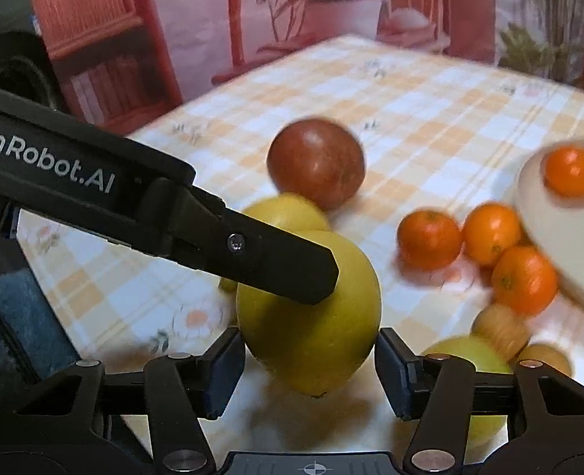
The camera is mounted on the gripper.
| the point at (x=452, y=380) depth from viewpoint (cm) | 8 |
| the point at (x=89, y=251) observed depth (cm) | 31 |
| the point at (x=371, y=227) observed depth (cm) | 27 |
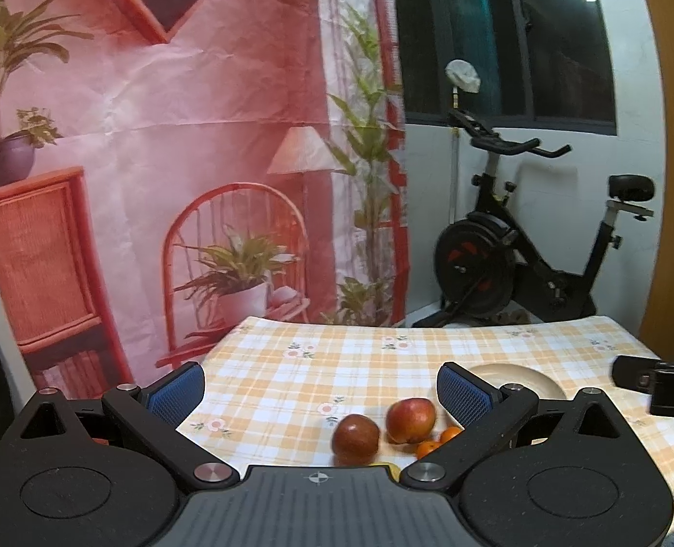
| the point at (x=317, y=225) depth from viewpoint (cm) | 98 |
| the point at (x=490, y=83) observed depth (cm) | 172 |
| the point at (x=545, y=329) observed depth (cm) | 69 |
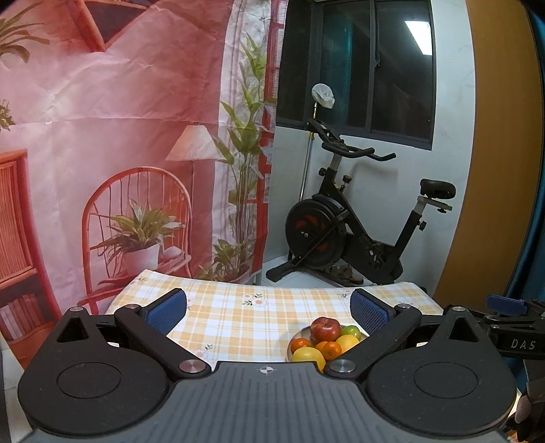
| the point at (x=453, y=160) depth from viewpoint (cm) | 115 |
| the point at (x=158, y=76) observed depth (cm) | 59 |
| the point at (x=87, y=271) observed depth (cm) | 57 |
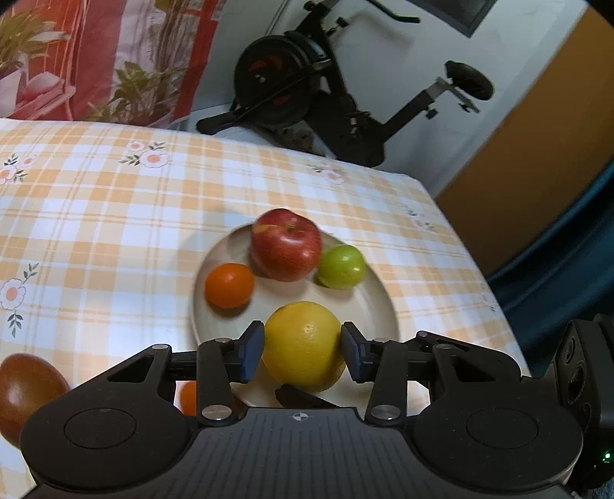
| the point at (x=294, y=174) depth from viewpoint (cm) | 40 |
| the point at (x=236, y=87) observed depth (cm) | 123 |
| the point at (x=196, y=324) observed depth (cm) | 19 |
